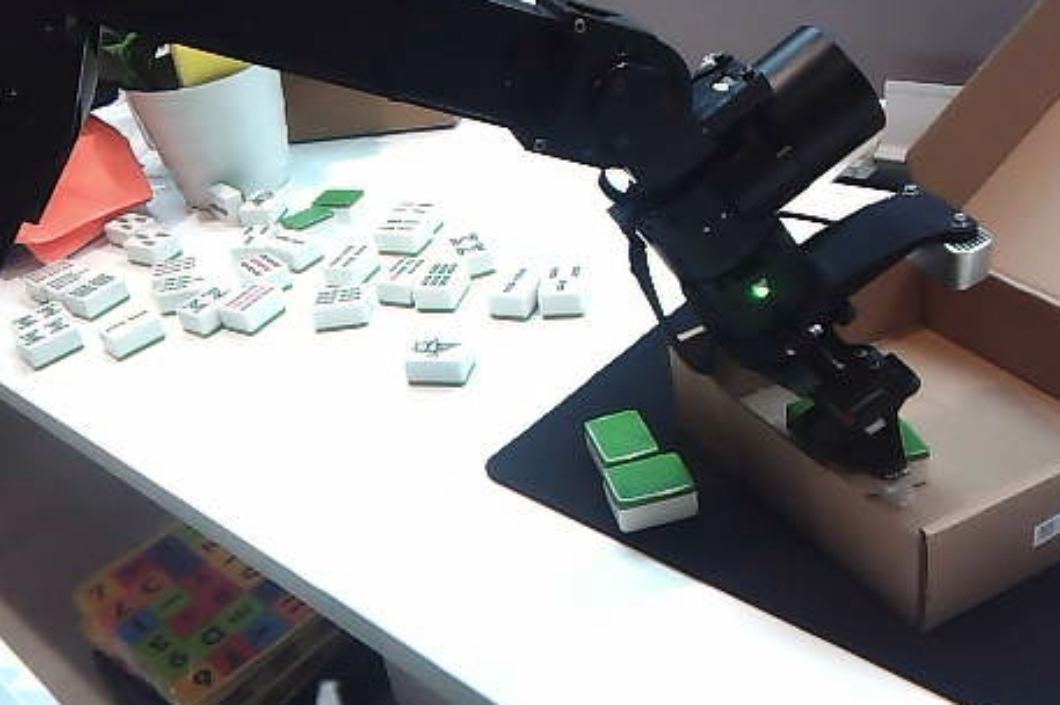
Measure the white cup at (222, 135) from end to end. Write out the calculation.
True size ≈ 13.0 cm
Edge pixels: (157, 150), (284, 122)
Size in pixels = √((284 - 157)² + (150 - 122)²) = 130 px
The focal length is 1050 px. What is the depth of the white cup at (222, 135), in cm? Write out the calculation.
Depth = focal length · true size / size in pixels = 1050 · 13.0 / 130 = 105.0 cm
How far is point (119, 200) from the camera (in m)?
1.078
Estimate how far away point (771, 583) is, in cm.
52.9
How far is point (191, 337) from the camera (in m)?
0.864
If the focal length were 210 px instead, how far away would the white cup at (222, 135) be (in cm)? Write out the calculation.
Depth = focal length · true size / size in pixels = 210 · 13.0 / 130 = 21.0 cm
